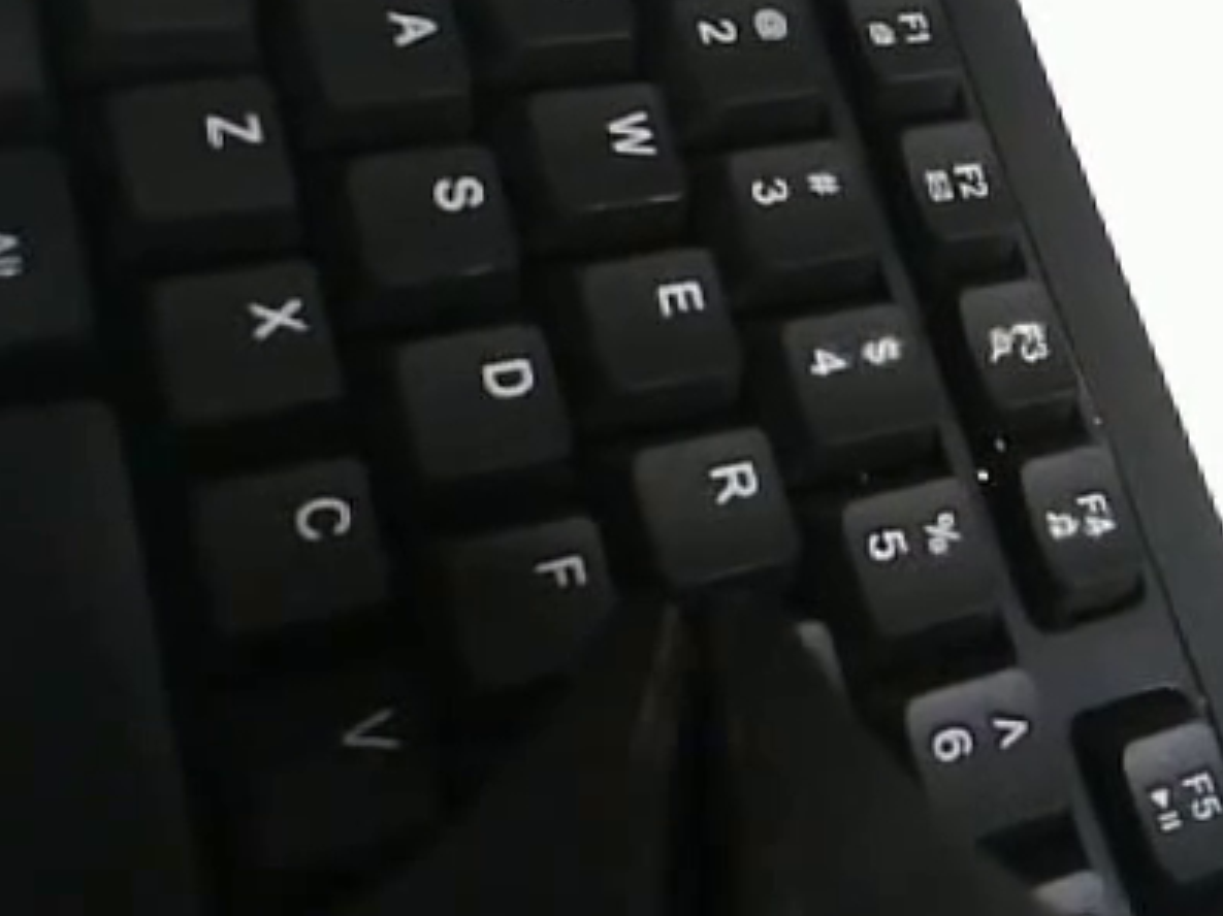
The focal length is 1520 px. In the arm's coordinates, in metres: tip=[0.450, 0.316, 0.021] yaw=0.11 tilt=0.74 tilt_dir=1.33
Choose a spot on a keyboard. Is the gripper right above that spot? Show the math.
Keyboard: at (357, 184)
Going straight down, the gripper lands at: (636, 798)
Offset right in the image: about -0.029 m
Offset up in the image: about 0.056 m
Image right, in the arm's axes = (cos(yaw), sin(yaw)) = (cos(0.11), sin(0.11)) = (0.994, 0.110)
Image up, in the arm's axes = (-sin(yaw), cos(yaw)) = (-0.110, 0.994)
Move = offset right * image right + offset up * image up = -0.029 * (0.994, 0.110) + 0.056 * (-0.110, 0.994) = (-0.035, 0.052) m
New position = tip + move = (0.450, 0.316) + (-0.035, 0.052) = (0.415, 0.368) m
Length of the move = sqrt((-0.035)^2 + 0.052^2) = 0.063 m
Lined up (within 0.02 m)? 0.063 >= 0.02, so no
